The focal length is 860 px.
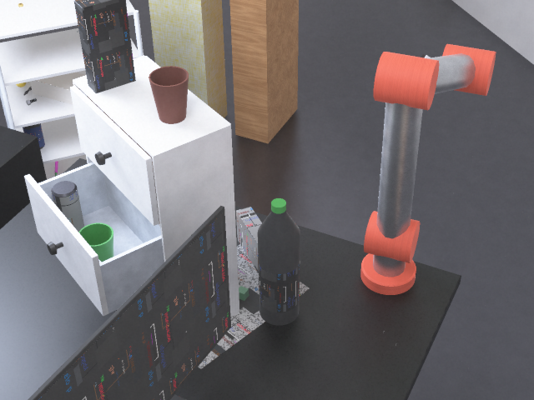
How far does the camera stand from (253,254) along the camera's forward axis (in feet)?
6.61

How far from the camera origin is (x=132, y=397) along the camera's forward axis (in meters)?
1.49

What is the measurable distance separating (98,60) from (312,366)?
758 millimetres

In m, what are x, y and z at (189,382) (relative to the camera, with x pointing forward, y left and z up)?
(1.767, 0.158, -0.376)

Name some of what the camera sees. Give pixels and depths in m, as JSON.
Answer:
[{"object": "bottle", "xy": [279, 266], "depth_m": 1.775}]

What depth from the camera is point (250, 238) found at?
199.8 cm

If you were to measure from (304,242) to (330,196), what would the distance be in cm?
164.5

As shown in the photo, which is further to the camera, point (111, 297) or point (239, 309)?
point (239, 309)

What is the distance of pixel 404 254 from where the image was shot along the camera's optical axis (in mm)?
1877

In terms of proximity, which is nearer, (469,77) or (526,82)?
(469,77)

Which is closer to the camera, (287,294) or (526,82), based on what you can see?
(287,294)

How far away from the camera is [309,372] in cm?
178.4

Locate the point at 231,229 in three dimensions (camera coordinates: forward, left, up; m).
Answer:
(1.759, 0.072, -0.060)

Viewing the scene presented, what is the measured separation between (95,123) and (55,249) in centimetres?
26.2

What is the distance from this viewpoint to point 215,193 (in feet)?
5.50

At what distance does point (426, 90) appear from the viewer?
159.1 cm

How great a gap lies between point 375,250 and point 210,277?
1.492ft

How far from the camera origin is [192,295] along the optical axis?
156.4cm
